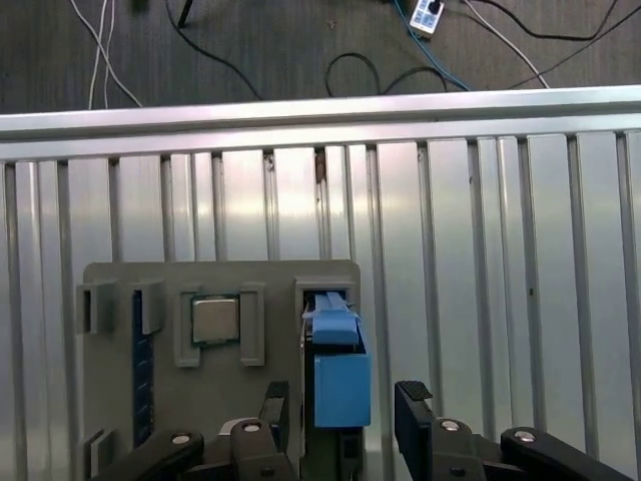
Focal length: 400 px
depth of the ribbed aluminium counter near (481, 300)
Give it in cm. -> 31.0 centimetres.
Say whether the small square chip near (214, 321) is located less than 60 centimetres from the camera that shot this. (Y/N) -> Y.
Does the disk near (337, 386) or the surface at (622, 330) sit farther from the camera? -> The surface at (622, 330).
Give me the range from the camera to the grey holder near (120, 392). Give it in cm. -> 29.2 centimetres.
Guess how far the surface at (287, 91) is from the lens. Give it in cm. -> 116.6 centimetres.
